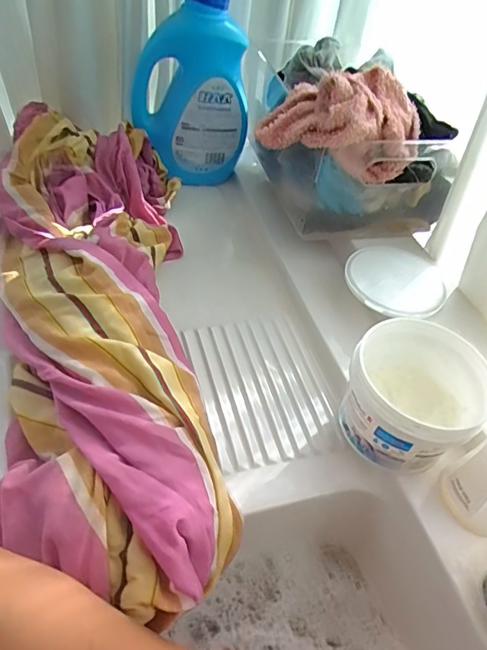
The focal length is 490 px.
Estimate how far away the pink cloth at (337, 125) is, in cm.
55.3
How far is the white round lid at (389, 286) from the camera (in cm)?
59.8
